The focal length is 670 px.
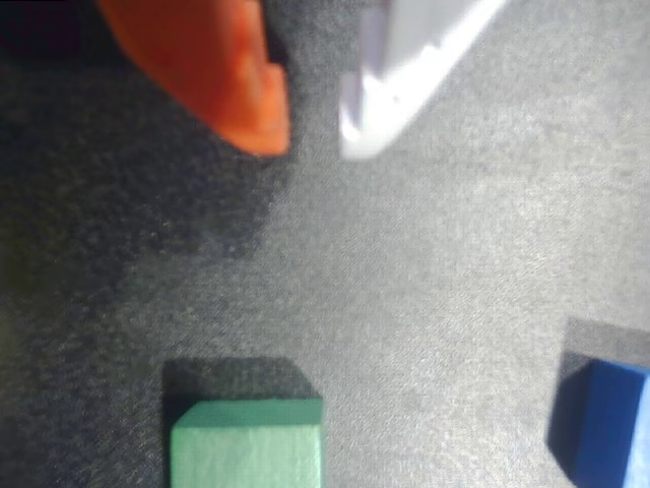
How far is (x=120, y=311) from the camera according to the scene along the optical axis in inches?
6.03

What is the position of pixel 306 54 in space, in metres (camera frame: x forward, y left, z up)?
(0.162, 0.010, 0.046)

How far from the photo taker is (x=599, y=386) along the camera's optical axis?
17.4cm

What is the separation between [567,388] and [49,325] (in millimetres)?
132

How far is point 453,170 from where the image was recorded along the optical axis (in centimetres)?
16.8

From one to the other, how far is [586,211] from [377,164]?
5.8 centimetres

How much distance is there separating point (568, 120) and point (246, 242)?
9.0 cm

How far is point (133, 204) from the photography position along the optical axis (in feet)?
0.50

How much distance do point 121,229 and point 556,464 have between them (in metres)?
0.13

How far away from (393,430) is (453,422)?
1.6cm

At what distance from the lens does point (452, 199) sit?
168 millimetres

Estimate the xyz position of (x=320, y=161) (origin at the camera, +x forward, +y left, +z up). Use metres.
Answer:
(0.162, 0.007, 0.019)

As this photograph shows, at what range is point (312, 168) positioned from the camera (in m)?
0.16

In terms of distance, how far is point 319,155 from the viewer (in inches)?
6.39

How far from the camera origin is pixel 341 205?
0.535 feet

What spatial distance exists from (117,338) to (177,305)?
0.052 ft

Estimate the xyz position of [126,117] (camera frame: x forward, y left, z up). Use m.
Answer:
(0.153, 0.052, 0.029)

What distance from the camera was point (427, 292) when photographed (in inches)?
6.55
